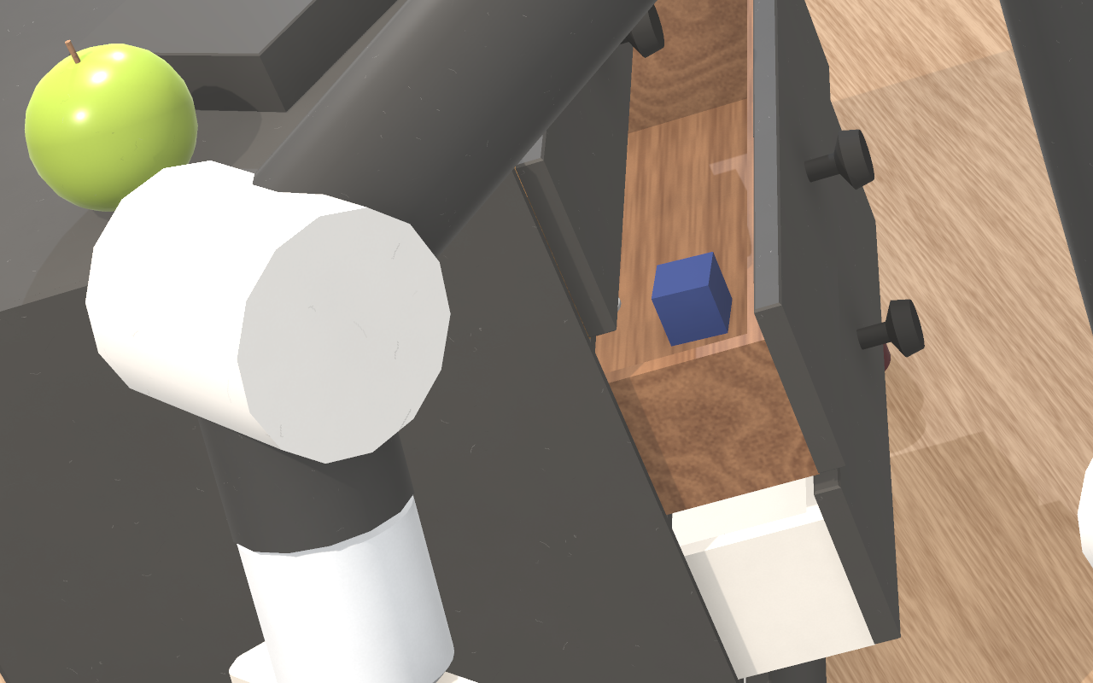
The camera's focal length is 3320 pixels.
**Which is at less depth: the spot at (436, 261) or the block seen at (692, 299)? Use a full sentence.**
Between the block seen at (692, 299) and the spot at (436, 261), the nearer to the camera turns out to be the spot at (436, 261).

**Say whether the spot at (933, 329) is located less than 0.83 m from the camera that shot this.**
no

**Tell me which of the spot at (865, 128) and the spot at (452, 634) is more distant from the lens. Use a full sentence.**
Between the spot at (452, 634) and the spot at (865, 128), the one that lies farther from the camera is the spot at (865, 128).

